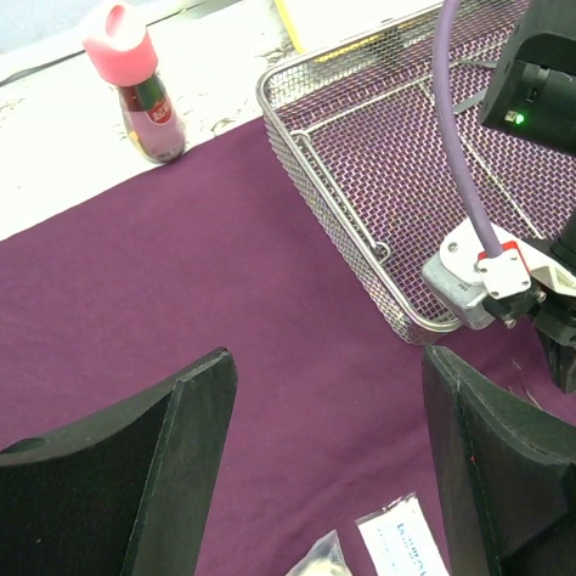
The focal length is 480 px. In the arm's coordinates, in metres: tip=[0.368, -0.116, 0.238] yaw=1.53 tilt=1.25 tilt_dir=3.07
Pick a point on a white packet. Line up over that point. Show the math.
White packet: pixel (323, 565)
Going straight down, the gripper lands at: (311, 431)
Gap right in the image ≈ 0.009 m
Gap up in the image ≈ -0.086 m
Image right, in the arm's axes = (cos(yaw), sin(yaw)) = (cos(1.53), sin(1.53)) = (0.041, 0.999)
Image up, in the arm's axes = (-sin(yaw), cos(yaw)) = (-0.999, 0.041)
Move = gap right × image right + gap up × image up = 0.009 × (0.041, 0.999) + (-0.086) × (-0.999, 0.041) = (0.086, 0.005) m
Goal = tip + move = (0.368, -0.116) + (0.086, 0.005) = (0.454, -0.111) m
Distance to move = √(0.086² + 0.005²) = 0.086 m
Lined up already (within 0.02 m)? 0.086 ≥ 0.02, so no
